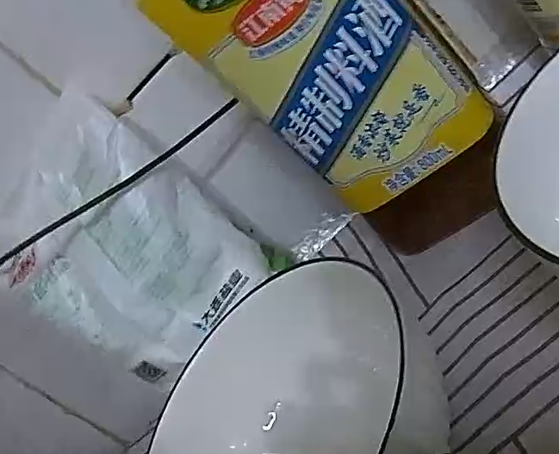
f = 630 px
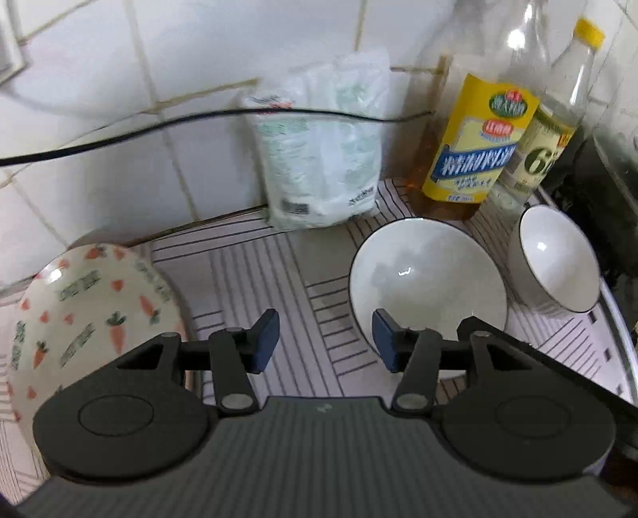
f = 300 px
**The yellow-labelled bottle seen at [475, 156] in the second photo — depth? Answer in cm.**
22.0 centimeters

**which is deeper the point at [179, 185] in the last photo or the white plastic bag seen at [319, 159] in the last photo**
The point at [179, 185] in the last photo

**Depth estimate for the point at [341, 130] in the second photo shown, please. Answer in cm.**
19.9 centimeters

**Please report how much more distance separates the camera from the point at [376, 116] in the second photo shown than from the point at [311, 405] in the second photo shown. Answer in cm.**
14.5 centimeters

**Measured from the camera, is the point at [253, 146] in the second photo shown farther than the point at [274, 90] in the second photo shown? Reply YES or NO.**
YES

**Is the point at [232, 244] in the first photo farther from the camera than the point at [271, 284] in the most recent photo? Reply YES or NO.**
YES

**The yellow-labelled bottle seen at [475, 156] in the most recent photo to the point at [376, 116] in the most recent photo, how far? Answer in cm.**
9.2 centimeters

